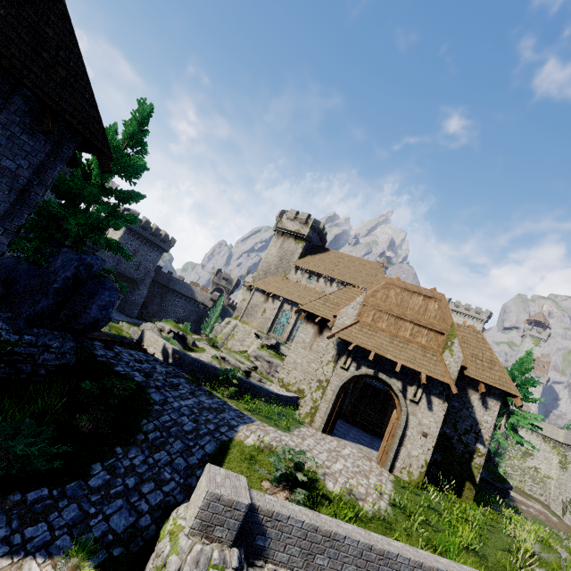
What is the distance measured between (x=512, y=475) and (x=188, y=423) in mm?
83974

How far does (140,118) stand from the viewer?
469 inches

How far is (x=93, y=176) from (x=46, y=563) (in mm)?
10990

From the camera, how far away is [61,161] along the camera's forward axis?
25.1ft

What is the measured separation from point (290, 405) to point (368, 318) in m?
7.17

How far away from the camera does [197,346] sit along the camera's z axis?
104ft

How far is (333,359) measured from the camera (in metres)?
15.6

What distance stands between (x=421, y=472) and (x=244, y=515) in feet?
34.5

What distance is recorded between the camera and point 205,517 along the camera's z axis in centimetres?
565

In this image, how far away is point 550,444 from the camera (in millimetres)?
63062

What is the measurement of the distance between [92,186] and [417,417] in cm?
1681

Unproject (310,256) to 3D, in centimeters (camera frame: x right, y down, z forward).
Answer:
(413, -471, 4641)

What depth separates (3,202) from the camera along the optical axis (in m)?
6.77

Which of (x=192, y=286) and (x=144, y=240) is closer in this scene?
(x=144, y=240)

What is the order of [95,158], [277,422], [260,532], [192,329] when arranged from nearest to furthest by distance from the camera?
[260,532], [95,158], [277,422], [192,329]

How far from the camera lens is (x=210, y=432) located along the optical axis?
31.0 ft

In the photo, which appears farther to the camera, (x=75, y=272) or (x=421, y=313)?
(x=421, y=313)

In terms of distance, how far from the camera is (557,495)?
192 ft

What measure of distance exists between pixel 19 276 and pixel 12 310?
46.0 inches

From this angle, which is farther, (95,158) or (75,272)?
(95,158)

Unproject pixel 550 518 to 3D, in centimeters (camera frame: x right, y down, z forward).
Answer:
(4573, 4020, 4919)

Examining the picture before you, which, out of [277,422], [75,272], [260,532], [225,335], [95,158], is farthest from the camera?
[225,335]

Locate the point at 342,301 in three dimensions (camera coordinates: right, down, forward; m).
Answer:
(4.02, 1.11, 20.25)
